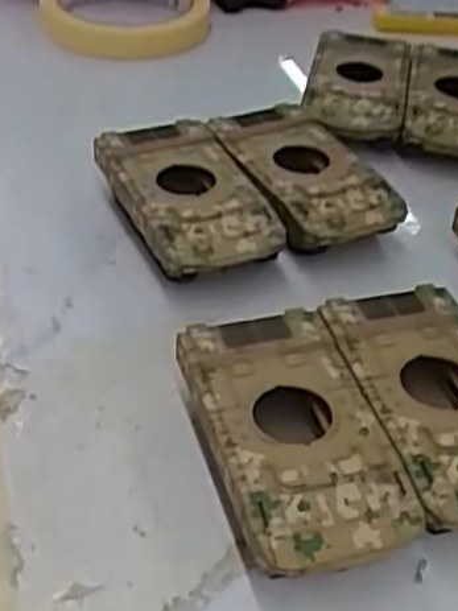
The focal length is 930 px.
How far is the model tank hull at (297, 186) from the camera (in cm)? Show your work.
Edge pixels: (208, 122), (406, 216)
Physical size ≈ 9.6 cm
Size in the image = √((406 - 208)² + (216 - 122)²) = 219 px
Distance = focal length × physical size / size in the image = 930 × 9.6 / 219 = 40.8 cm
